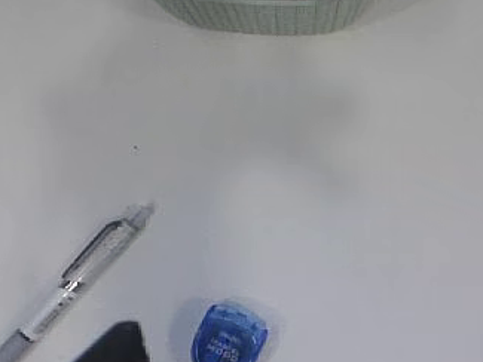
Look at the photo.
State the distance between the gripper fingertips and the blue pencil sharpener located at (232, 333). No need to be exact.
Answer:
0.29 metres
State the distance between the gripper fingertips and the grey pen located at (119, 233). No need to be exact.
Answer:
0.32 metres
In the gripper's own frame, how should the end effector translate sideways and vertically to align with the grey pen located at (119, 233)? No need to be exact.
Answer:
left by 0.11 metres and down by 0.12 metres
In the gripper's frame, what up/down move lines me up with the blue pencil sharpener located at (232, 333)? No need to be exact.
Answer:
down by 0.16 metres
